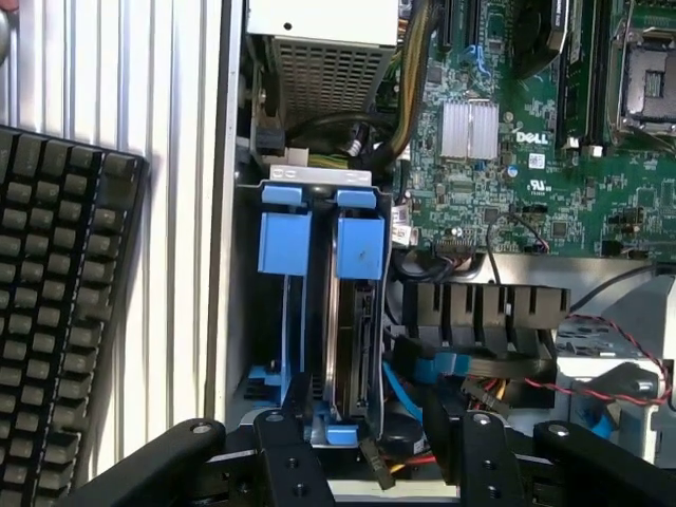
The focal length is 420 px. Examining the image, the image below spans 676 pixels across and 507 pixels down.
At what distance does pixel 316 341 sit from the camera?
22.5cm

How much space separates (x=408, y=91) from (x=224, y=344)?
177 millimetres

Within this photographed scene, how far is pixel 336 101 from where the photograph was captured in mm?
240

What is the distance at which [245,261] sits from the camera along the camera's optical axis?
0.193m

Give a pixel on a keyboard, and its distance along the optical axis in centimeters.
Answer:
(54, 316), 29.4 centimeters

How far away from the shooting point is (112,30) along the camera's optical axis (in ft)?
1.073

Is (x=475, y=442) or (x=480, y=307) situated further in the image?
(x=480, y=307)

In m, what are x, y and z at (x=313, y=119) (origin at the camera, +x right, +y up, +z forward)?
(-0.014, 0.079, 0.236)

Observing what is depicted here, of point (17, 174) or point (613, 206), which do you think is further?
point (613, 206)

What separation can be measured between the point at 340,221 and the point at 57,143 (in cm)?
24.1

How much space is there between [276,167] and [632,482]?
0.155 m

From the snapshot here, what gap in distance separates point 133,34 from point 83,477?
356 mm

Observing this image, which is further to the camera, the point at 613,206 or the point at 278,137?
the point at 613,206

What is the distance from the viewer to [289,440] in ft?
0.303

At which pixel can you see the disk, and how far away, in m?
[355,326], 0.192 m

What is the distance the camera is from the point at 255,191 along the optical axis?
0.597 ft

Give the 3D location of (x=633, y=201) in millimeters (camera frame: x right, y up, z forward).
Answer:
(245, 47, 340)

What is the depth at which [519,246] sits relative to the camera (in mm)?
334

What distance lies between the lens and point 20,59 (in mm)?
322

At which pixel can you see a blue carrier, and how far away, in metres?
(284, 243), 0.182 metres
